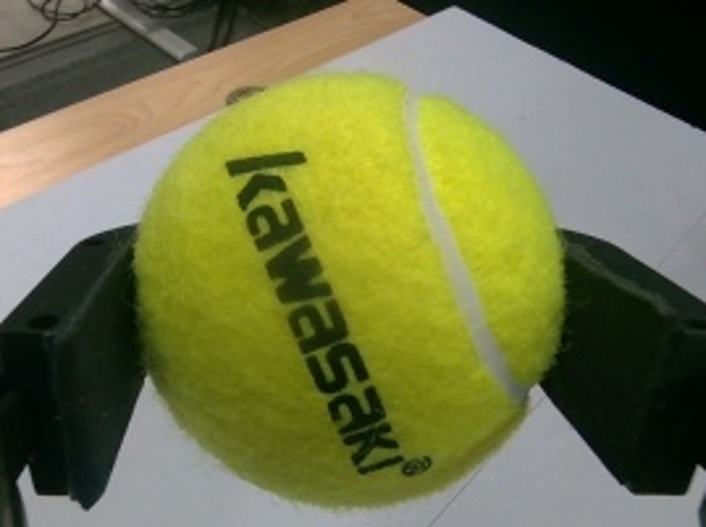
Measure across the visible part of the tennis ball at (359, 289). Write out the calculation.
Actual span ≈ 6.6 cm
Opposite edges: (140, 289), (562, 289)
Span in the image = 562 − 140 = 422 px
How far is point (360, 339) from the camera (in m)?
0.078
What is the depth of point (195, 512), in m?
0.244
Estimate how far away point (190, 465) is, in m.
0.257
